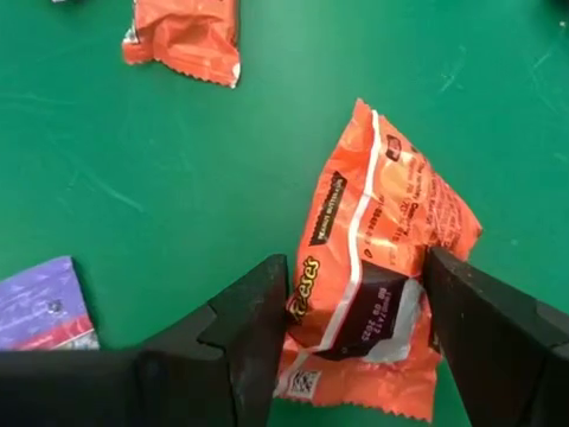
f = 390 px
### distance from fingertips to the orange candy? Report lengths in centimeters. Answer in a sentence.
From the end effector fingertips to the orange candy it is 1.5 cm.

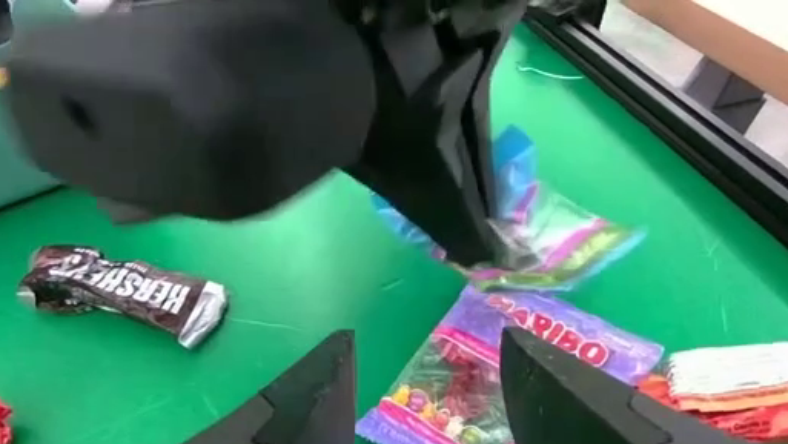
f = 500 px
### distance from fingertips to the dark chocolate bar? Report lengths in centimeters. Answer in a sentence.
From the end effector fingertips to the dark chocolate bar it is 13.7 cm.

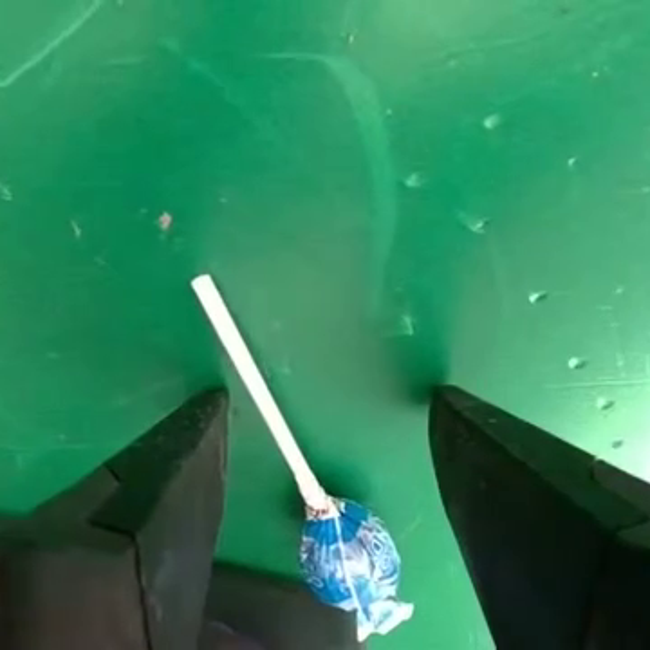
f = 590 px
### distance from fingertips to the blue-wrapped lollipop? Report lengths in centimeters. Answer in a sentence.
From the end effector fingertips to the blue-wrapped lollipop it is 2.7 cm.

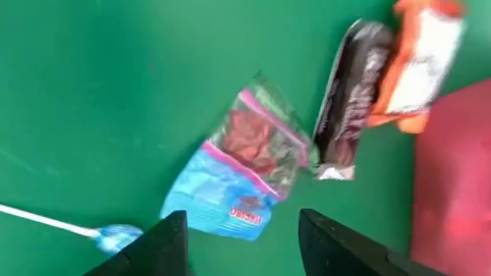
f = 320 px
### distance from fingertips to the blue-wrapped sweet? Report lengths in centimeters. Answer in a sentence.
From the end effector fingertips to the blue-wrapped sweet it is 7.3 cm.

